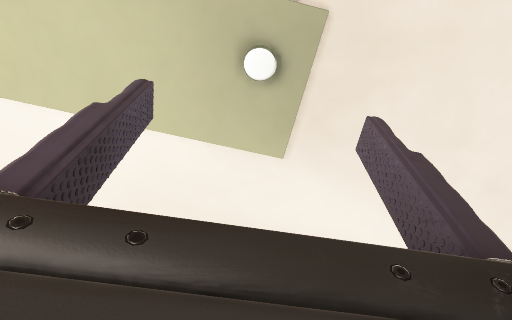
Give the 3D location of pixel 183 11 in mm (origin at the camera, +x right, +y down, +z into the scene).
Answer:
(-67, -138, 311)

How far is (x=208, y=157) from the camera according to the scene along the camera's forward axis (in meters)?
0.388

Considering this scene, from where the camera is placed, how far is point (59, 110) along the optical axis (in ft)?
1.183

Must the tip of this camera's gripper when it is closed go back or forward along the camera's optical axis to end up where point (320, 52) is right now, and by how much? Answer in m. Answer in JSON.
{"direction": "forward", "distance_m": 0.123}

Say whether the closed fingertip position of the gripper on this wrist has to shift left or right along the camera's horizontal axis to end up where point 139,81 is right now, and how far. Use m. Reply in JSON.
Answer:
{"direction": "left", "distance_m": 0.068}

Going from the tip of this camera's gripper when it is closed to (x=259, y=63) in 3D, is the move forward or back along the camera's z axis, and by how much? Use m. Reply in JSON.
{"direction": "forward", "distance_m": 0.113}

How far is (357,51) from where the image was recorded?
32.8cm

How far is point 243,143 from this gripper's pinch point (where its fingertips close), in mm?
169

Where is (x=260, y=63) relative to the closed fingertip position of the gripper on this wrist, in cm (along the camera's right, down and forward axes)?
(0.2, -6.5, 11.3)

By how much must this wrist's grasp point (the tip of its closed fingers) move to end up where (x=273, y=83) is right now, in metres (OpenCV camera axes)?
(0.016, -0.051, 0.135)

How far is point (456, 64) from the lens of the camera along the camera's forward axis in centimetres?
33.3

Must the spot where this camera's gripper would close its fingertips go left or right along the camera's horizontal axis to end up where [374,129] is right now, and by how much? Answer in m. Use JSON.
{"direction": "right", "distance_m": 0.065}

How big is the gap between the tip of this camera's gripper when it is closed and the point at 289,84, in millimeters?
148

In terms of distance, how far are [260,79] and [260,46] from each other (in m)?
0.030

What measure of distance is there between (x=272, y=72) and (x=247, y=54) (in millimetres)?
29

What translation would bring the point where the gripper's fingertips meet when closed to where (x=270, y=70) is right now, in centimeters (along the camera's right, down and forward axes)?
(1.2, -5.9, 11.6)

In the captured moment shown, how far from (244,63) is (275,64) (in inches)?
1.16

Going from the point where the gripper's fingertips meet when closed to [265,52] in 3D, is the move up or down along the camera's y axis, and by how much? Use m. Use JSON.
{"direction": "up", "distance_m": 0.074}

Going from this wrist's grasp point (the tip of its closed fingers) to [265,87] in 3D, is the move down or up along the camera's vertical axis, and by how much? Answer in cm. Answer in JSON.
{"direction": "up", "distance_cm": 4.8}

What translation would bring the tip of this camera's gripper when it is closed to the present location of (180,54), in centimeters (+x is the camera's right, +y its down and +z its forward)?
(-7.6, -7.7, 12.3)
